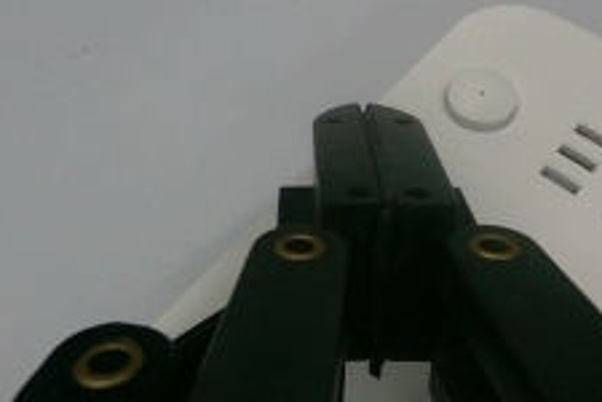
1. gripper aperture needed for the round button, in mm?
15
